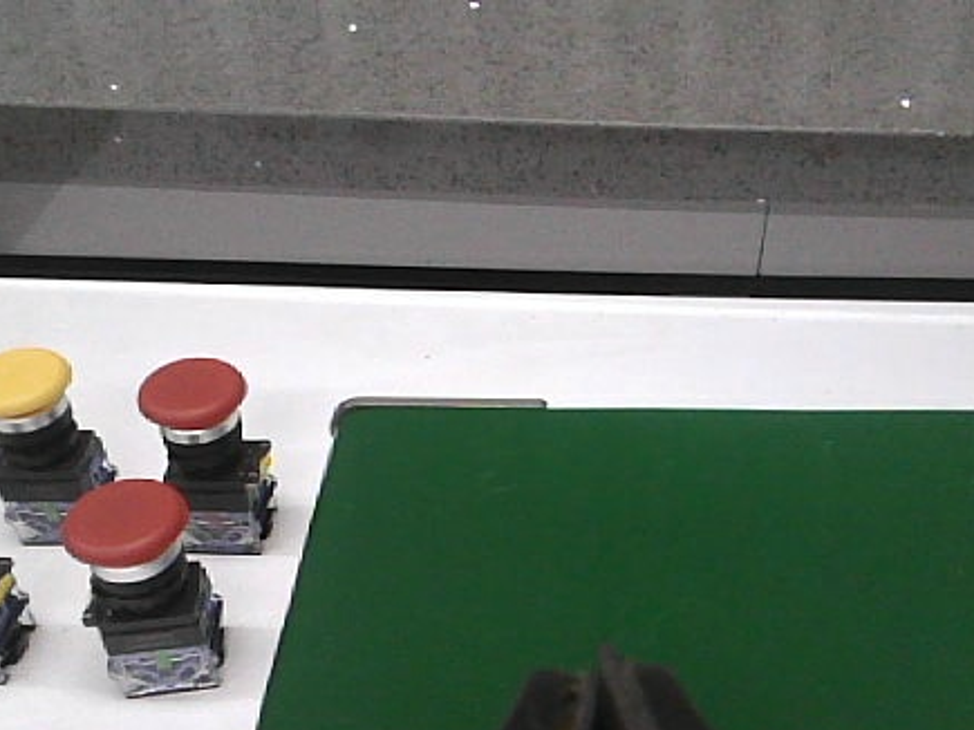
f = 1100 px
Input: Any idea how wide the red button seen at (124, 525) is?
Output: Approximately 3.7 cm.
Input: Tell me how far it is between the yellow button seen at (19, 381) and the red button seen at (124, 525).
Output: Approximately 9.7 cm.
